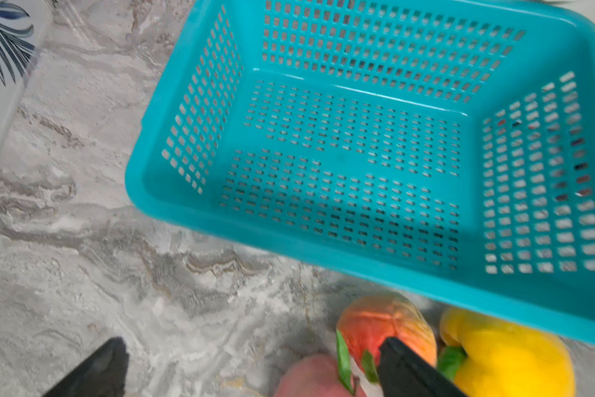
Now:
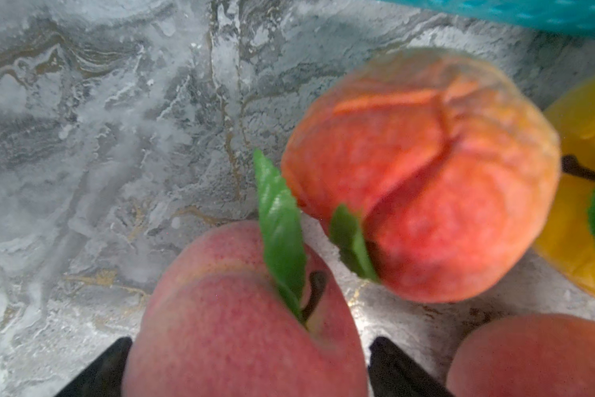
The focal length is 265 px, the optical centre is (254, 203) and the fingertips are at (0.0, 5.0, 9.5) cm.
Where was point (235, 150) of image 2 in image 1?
[310, 317]
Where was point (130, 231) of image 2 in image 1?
[255, 355]
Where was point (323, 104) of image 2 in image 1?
[354, 309]
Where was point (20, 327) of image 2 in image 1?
out of view
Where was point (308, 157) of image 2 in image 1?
[351, 330]
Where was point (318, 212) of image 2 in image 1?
[356, 352]
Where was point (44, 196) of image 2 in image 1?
[214, 330]
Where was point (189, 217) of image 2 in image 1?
[286, 350]
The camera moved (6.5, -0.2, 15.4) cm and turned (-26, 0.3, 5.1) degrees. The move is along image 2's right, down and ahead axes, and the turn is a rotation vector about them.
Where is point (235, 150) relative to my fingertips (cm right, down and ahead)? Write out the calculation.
In image 1: (310, 317)
Lens distortion: small
With the camera's turn undone = (310, 317) rotated by (26, -0.3, -5.1) degrees = (308, 186)
Disparity in x = 308 - 235 = 73 px
Pixels from centre = 308 - 254 = 54 px
Depth = (focal length × move right - pixels from centre × move ahead) / disparity = (265 × 6.5 - 54 × 15.4) / 73 = (1722.5 - 831.6) / 73 = 890.9 / 73 = 12.2 cm
Right of the camera ≈ -0.8 cm
Down from the camera ≈ -2.3 cm
From the fingertips = (right, down, depth) - fingertips = (-0.8, -2.3, 12.2) - (0.0, 5.0, 9.5) = (-0.8, -7.3, 2.7) cm
Would the fingertips close on that exact spot? no
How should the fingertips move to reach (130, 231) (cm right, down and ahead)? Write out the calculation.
In image 1: (255, 355)
Lens distortion: small
With the camera's turn undone = (255, 355) rotated by (26, -0.3, -5.1) degrees = (260, 220)
Disparity in x = 260 - 130 = 130 px
Pixels from centre = 260 - 254 = 6 px
Depth = (focal length × move right - pixels from centre × move ahead) / disparity = (265 × 6.5 - 6 × 15.4) / 130 = (1722.5 - 92.4) / 130 = 1630.1 / 130 = 12.5 cm
Right of the camera = (x - centre x) × depth / focal length = (130 - 254) × 12.5 / 265 = -5.8 cm
Down from the camera = (y - centre y) × depth / focal length = (231 - 203) × 12.5 / 265 = 1.3 cm
From the fingertips = (right, down, depth) - fingertips = (-5.8, 1.3, 12.5) - (0.0, 5.0, 9.5) = (-5.8, -3.7, 3.0) cm
Would the fingertips close on that exact spot? no
